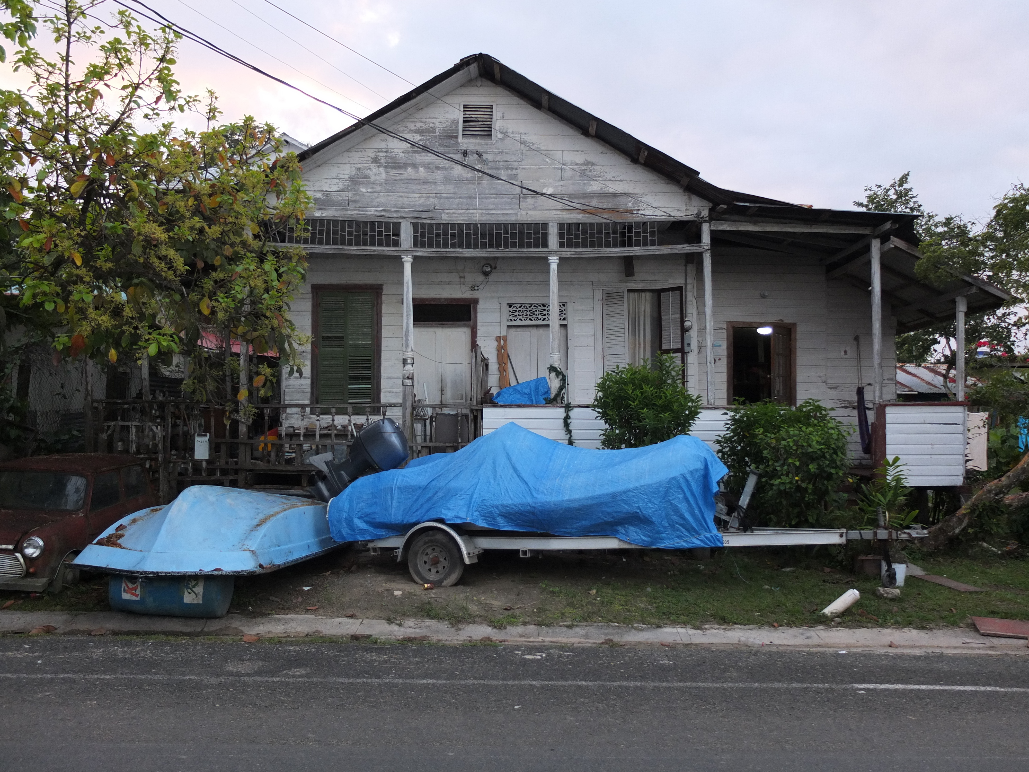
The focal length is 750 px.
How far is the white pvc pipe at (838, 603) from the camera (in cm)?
744.9
